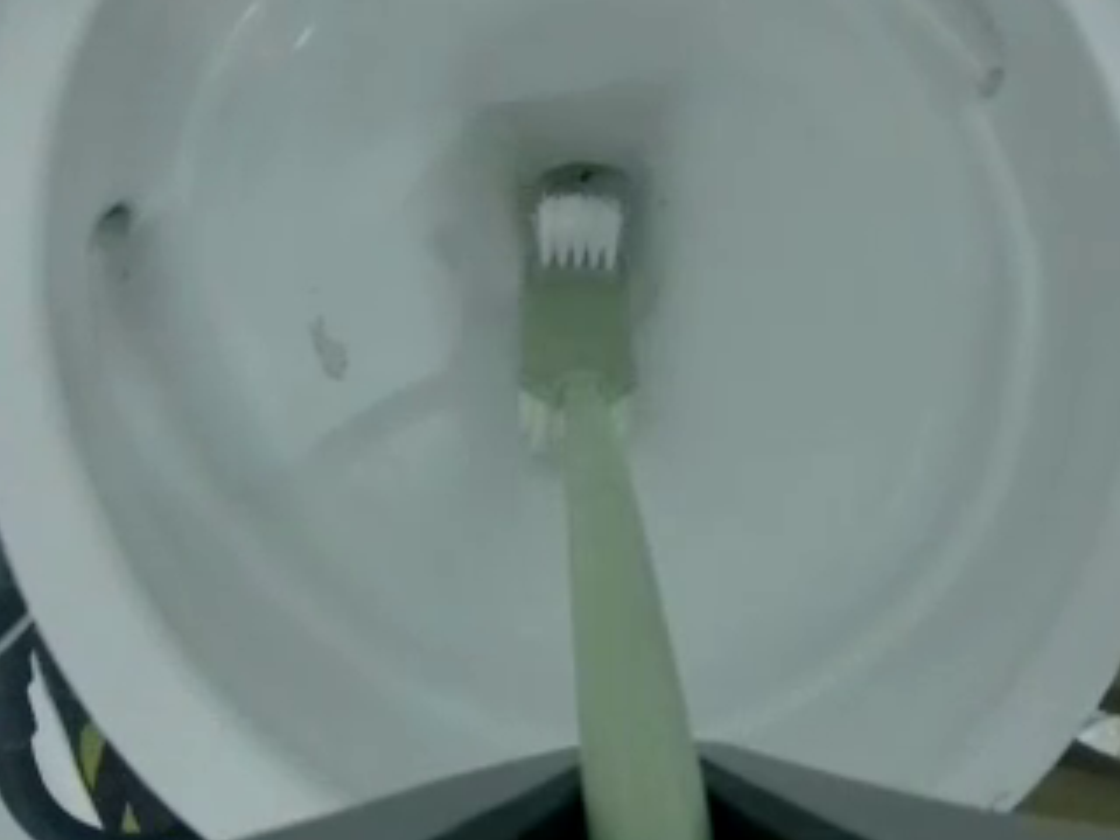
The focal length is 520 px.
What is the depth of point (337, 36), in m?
0.139
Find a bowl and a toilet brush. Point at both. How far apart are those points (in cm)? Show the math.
Bowl: at (911, 299), depth: about 18.5 cm
Toilet brush: at (621, 649), depth: about 10.1 cm
Offset across the image: about 15.3 cm
Depth offset = 18.5 - 10.1 = 8.4 cm
Total distance = sqrt(offset across the image^2 + depth offset^2) = sqrt(15.3^2 + 8.4^2) = 17.5 cm
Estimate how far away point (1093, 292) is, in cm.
13.3
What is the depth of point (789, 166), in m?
0.208
